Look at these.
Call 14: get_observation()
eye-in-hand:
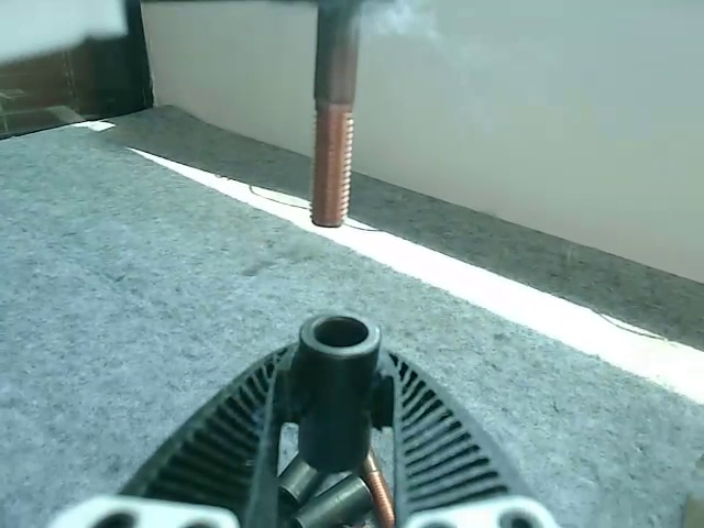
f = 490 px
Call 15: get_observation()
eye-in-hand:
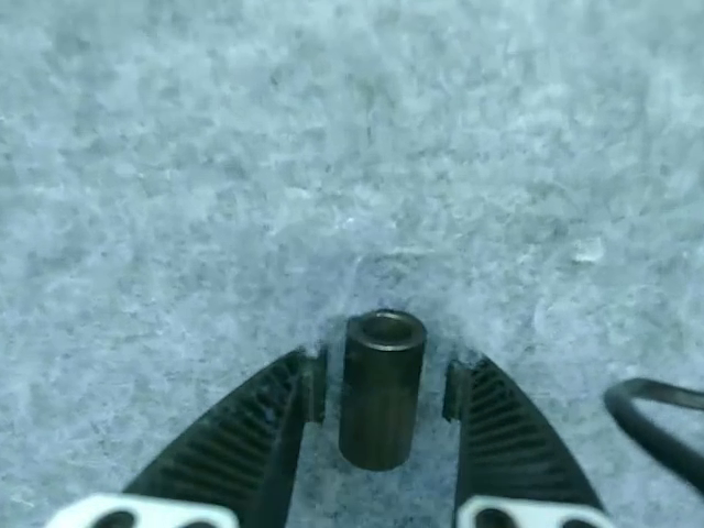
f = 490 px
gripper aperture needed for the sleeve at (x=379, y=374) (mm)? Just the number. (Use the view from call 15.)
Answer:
18
